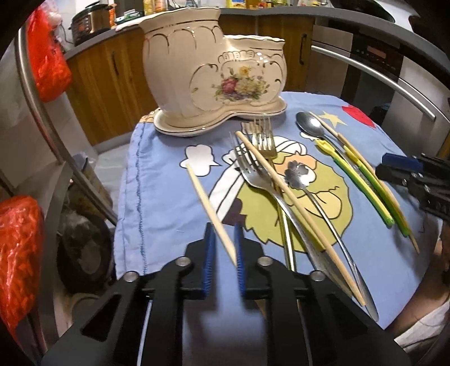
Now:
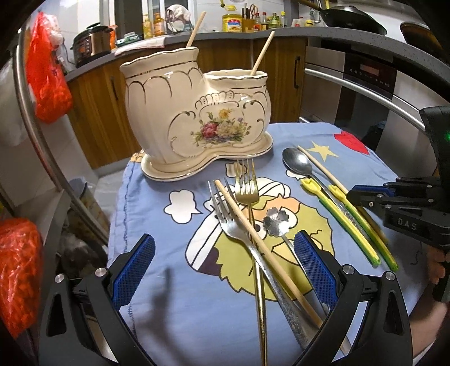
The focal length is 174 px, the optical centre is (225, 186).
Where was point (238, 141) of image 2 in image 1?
[256, 99]
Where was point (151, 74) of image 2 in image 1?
[174, 28]
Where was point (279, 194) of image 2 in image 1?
[296, 151]
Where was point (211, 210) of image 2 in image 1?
[230, 163]
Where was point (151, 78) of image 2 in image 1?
[174, 31]
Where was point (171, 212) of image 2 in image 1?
[188, 165]
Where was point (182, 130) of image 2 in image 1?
[204, 82]
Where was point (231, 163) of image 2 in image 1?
[246, 122]
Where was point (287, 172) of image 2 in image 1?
[301, 133]
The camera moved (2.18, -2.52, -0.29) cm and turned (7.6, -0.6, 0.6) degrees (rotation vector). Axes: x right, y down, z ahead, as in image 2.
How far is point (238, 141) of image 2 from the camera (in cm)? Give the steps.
Same point in image 1: (256, 99)
Lens distortion: too large to triangulate
Estimated depth ≈ 20.2 cm
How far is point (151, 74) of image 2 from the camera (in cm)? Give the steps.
Same point in image 1: (174, 28)
Lens distortion: too large to triangulate
Estimated depth ≈ 11.8 cm
